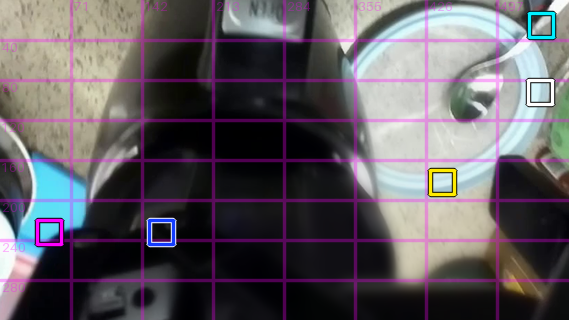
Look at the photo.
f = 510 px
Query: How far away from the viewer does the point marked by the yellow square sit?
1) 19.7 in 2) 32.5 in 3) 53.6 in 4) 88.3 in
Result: 1
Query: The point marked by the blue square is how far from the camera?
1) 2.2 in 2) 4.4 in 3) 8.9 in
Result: 2
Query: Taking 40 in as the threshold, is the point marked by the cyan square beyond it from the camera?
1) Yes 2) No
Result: 2
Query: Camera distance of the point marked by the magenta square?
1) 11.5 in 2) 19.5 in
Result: 2
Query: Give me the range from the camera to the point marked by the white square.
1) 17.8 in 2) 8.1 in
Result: 1
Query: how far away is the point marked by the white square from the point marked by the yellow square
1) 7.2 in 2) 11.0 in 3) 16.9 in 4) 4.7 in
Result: 4
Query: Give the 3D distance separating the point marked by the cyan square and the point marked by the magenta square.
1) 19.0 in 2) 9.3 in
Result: 1
